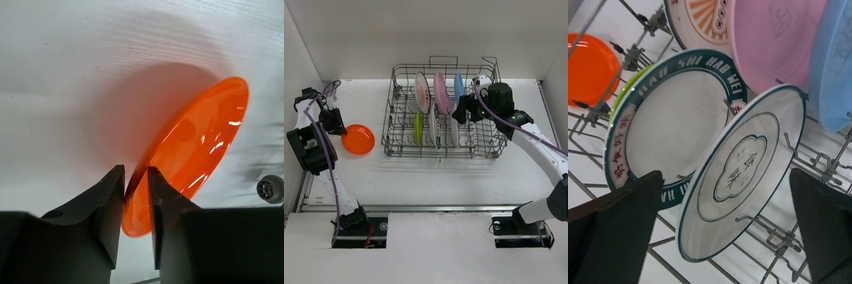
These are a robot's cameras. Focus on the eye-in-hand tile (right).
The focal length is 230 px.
| measured fingertip distance to the teal-rimmed white plate @ (742, 171) | 9 centimeters |
